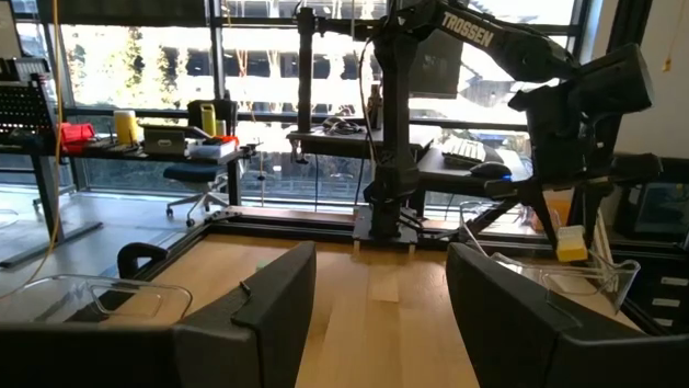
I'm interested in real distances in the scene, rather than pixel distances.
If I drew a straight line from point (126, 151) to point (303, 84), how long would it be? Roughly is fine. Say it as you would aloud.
four feet
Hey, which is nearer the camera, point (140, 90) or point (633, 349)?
point (633, 349)
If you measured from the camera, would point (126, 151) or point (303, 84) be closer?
point (303, 84)
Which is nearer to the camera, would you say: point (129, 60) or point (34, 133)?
point (34, 133)
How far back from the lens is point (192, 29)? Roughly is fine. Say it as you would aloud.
eleven feet
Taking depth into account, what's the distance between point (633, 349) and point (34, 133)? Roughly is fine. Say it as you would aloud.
nine feet
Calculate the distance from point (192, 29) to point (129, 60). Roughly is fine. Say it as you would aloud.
two feet
